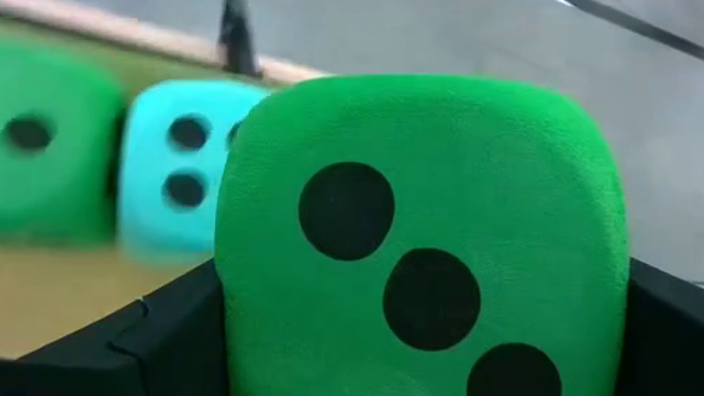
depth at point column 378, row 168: 8.0 centimetres
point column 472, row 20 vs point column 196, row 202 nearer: Point column 196, row 202
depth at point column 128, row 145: 19.6 centimetres
